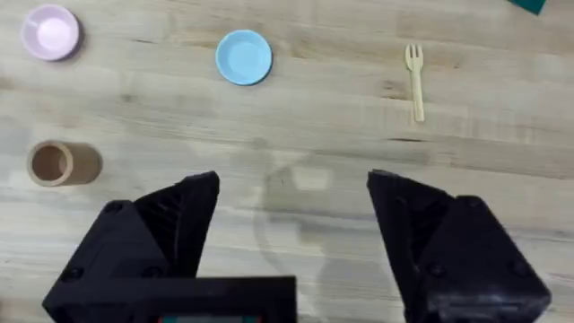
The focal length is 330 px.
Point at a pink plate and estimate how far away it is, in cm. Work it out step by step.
Location: (50, 33)
Endpoints: (21, 33), (82, 33)
Span in pixels = 82 - 21 = 61 px
Physical span ~ 8.3 cm
Distance from the camera = focal length * physical span / span in pixels = 330 * 8.3 / 61 = 44.9 cm
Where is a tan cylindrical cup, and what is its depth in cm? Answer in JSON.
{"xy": [63, 163], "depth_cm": 44.2}
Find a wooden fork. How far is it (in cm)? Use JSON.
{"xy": [414, 82], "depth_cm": 47.8}
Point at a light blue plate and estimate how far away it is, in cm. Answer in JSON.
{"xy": [243, 57], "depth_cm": 47.0}
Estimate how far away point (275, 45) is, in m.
0.48
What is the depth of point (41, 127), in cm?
46.2
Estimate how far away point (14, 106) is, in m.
0.46
